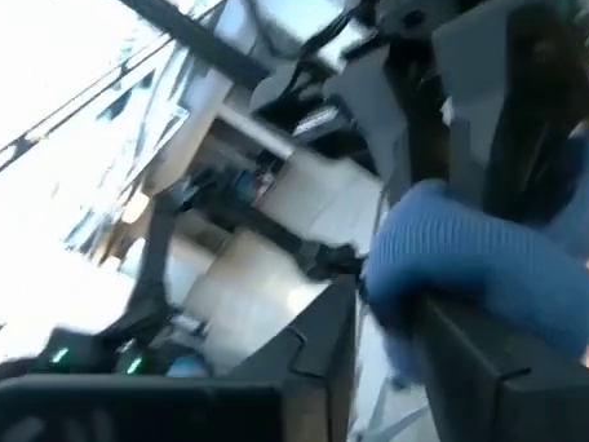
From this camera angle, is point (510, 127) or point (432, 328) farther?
point (510, 127)

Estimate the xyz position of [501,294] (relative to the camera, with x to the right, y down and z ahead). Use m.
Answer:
(0.043, 0.015, 0.081)

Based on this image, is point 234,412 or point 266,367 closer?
point 234,412

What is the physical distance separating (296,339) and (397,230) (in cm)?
3.7

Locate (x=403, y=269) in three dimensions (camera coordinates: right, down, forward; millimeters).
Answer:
(24, 11, 90)

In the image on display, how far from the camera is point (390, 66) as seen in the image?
13.6cm

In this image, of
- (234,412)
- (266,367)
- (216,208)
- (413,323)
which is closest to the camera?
(234,412)

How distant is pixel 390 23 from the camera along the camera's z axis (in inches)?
5.51

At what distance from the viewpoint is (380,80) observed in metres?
0.134

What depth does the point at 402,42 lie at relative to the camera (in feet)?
0.463

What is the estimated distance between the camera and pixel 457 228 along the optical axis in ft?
0.284

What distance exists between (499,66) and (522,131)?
21 mm

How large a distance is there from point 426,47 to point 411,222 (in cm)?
8.1

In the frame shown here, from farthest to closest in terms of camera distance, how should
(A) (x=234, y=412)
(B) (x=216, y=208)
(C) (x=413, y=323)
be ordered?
(B) (x=216, y=208) → (C) (x=413, y=323) → (A) (x=234, y=412)

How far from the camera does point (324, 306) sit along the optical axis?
8.3 centimetres

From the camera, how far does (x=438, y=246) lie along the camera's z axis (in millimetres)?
86

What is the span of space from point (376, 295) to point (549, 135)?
76mm

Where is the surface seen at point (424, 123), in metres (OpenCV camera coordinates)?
(0.043, -0.033, 0.136)

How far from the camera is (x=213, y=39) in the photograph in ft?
1.849

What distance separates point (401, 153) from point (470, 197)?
0.029 meters

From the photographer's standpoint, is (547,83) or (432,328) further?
(547,83)

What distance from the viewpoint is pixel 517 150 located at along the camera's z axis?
111 mm
